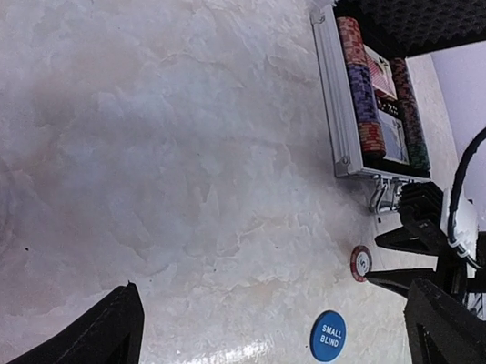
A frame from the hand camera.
In this picture, how far from the camera is the red poker chip? No need to be exact. Tell me briefly. I'd estimate 317 mm.
So is the red poker chip left of the fingers, or right of them? Tell me briefly. I'm going with right.
